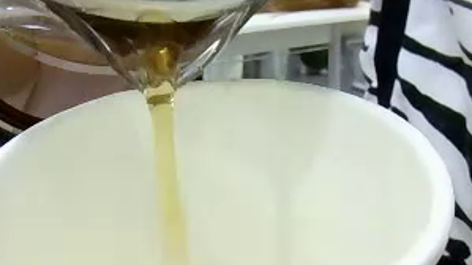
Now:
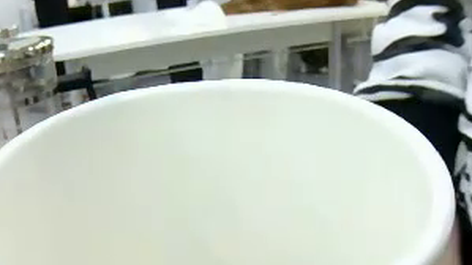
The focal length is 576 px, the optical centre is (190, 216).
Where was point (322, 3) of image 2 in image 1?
[322, 5]
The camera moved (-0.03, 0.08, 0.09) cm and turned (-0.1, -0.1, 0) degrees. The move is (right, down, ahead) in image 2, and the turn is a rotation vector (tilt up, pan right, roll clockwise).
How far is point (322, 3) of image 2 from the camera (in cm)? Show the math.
In image 1: (322, 5)
Lens distortion: too large to triangulate
Depth ≈ 179.4 cm
